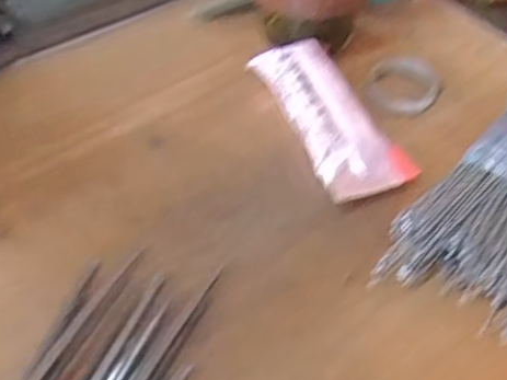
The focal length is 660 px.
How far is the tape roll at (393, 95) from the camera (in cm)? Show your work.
Endpoints: (365, 88), (442, 88)
Physical span ≈ 5.1 cm
Span in the image = 442 - 365 = 77 px
Depth = focal length × physical span / span in the image = 660 × 5.1 / 77 = 43.7 cm
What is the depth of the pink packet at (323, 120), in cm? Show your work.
Endpoints: (282, 46), (380, 193)
Physical span ≈ 10.8 cm
Span in the image = √((380 - 282)² + (193 - 46)²) = 177 px
Depth = focal length × physical span / span in the image = 660 × 10.8 / 177 = 40.3 cm
